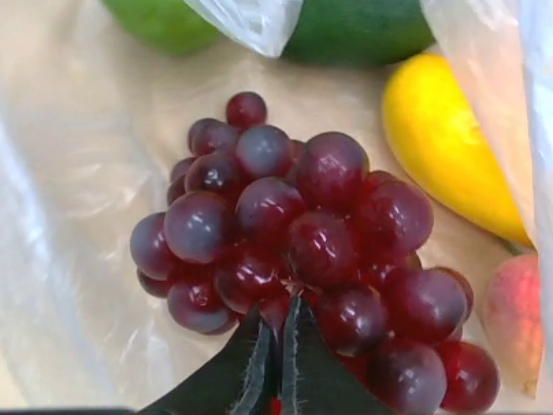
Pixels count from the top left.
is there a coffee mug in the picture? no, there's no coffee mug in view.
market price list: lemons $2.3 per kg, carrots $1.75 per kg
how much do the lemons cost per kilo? $2.3 per kg
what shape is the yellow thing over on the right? it's a rounded oval shape.
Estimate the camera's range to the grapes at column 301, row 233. 146 mm.
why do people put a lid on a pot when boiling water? the lid keeps the heat in so the water boils faster.
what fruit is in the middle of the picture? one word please grapes
